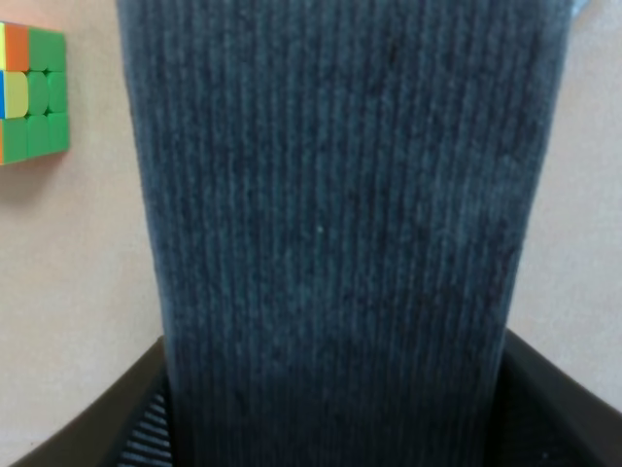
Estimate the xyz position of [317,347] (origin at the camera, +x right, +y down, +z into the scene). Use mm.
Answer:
(1, 18, 96)

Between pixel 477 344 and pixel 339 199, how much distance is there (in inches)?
1.38

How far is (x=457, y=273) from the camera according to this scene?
0.093 metres

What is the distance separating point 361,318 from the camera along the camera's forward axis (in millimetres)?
95

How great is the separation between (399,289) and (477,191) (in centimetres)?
1.9

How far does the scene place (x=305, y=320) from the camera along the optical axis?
0.095 m

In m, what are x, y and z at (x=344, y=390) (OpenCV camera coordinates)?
(0.006, 0.026, 0.099)

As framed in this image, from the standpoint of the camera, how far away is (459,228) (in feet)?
0.295

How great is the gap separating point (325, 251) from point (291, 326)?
0.014 meters

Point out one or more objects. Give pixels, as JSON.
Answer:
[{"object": "puzzle cube", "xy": [31, 92]}]

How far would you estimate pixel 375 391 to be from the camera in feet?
0.327

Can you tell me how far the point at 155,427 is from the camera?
0.303 feet

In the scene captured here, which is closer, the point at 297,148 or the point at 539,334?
the point at 297,148

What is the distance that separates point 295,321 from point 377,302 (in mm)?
14

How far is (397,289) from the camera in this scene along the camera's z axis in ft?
0.306

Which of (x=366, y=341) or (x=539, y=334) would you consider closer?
(x=366, y=341)

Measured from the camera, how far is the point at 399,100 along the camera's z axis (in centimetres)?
8.2
